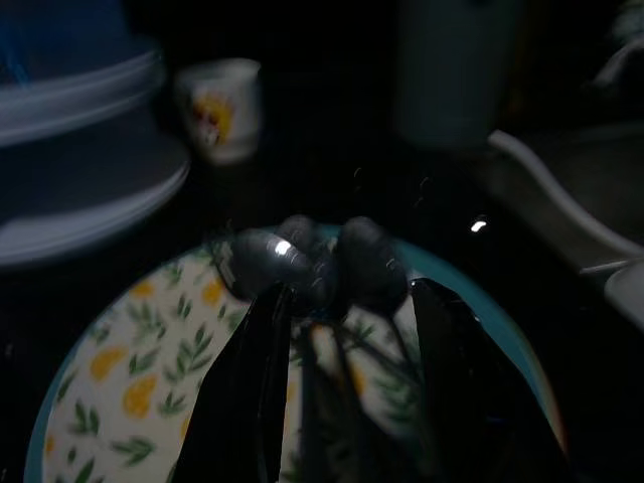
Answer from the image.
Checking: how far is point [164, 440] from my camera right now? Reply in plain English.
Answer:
Close to 6.7 inches.
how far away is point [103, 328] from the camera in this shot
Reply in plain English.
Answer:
About 8.5 inches.
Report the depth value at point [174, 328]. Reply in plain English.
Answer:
Approximately 8.7 inches.
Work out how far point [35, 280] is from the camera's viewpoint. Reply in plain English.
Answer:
10.9 inches or so.
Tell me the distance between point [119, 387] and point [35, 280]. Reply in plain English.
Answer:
Around 5.5 inches, point to point.
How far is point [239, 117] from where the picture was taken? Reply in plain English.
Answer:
It's roughly 15.4 inches from the lens.
